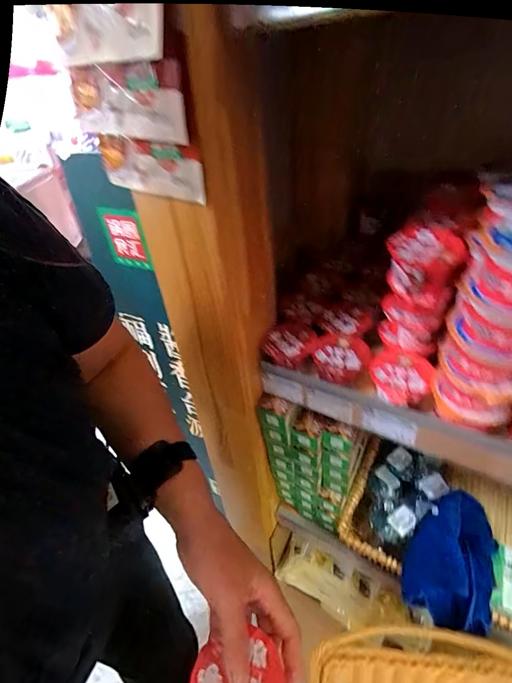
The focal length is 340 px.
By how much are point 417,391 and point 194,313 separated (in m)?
0.265

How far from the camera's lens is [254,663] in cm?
25.1

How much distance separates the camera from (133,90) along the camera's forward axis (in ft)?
0.874

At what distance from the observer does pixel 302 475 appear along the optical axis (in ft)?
1.862

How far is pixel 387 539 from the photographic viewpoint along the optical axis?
1.843 ft

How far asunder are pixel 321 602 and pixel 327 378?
1.974 feet

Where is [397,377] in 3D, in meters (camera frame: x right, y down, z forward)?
(0.158, 0.041, 0.384)

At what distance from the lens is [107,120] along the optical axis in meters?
0.296

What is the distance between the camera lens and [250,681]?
0.244m

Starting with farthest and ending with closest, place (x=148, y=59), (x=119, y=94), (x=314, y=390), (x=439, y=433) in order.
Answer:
(x=314, y=390) > (x=439, y=433) > (x=119, y=94) > (x=148, y=59)

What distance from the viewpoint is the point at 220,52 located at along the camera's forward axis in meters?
0.280

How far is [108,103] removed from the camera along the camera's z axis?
284 millimetres

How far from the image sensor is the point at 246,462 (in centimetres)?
57.0

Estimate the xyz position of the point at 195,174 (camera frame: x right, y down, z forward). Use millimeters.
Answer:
(-51, -141, 289)

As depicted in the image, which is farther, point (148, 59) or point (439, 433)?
point (439, 433)

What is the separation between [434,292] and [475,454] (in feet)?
0.572

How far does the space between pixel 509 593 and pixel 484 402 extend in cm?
39.2

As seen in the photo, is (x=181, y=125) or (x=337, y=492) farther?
(x=337, y=492)

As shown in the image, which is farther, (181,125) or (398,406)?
(398,406)

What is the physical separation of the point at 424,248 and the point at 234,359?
0.241 meters

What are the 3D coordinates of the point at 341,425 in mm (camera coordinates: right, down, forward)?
(120, 118, 482)

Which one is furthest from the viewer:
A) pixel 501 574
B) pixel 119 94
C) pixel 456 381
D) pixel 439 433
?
pixel 501 574

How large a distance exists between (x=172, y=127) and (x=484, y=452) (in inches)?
16.47
